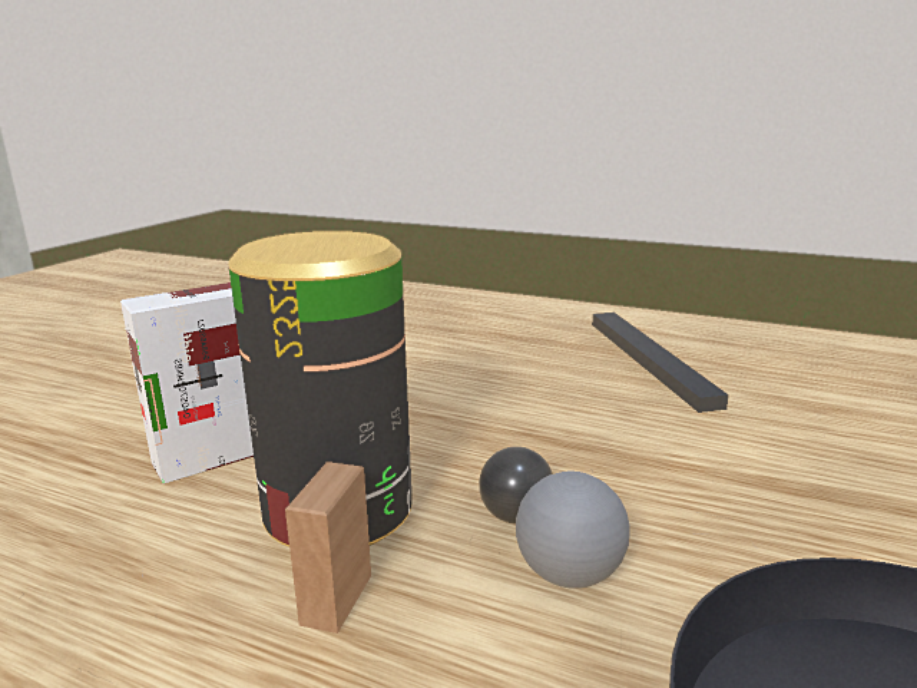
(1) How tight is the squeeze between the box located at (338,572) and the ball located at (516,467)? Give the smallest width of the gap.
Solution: About 5.5 cm
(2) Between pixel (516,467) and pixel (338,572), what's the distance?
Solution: About 8.6 cm
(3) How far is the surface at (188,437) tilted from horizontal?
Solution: About 90 degrees
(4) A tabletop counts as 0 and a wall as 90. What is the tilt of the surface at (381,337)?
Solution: About 90 degrees
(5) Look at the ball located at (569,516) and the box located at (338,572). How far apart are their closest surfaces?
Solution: About 5.6 cm
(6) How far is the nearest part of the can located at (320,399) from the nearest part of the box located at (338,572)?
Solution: About 0.7 cm
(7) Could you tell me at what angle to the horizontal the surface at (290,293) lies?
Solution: About 90 degrees
